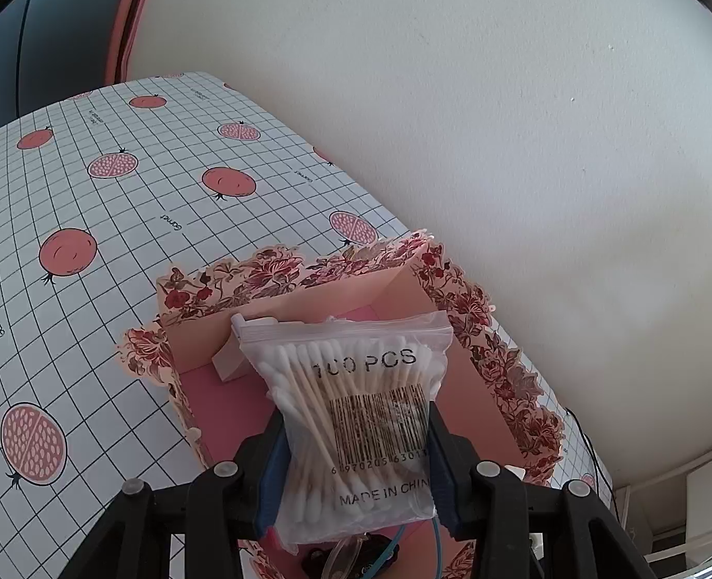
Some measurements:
| more distant of the point at (x=561, y=141) / the point at (x=256, y=121) | The point at (x=256, y=121). |
| more distant of the point at (x=126, y=519) / the point at (x=398, y=390) | The point at (x=398, y=390). |
| more distant of the point at (x=495, y=391) / the point at (x=535, y=102) | The point at (x=535, y=102). |
| camera-to-point at (x=304, y=202) distance | 41.3 centimetres. |
